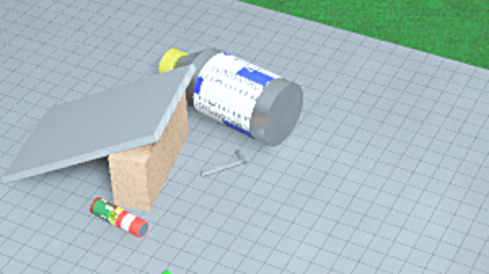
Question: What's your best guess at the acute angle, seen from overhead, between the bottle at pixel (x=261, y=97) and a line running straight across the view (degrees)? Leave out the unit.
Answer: 37

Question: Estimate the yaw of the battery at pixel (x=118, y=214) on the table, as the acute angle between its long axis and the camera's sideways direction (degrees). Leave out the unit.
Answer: 36

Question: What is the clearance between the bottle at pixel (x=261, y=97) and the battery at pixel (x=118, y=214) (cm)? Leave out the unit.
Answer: 12

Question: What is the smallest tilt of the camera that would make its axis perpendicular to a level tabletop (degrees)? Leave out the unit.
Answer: 50

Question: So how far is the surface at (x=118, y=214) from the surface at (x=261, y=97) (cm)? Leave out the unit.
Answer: 15

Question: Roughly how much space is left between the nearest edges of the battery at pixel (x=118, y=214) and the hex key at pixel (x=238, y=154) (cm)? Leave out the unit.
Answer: 7

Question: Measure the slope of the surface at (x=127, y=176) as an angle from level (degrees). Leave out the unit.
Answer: 90

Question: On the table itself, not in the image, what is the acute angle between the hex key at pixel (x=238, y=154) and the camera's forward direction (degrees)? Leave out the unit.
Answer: 68

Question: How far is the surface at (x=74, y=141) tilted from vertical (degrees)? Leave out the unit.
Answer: 62

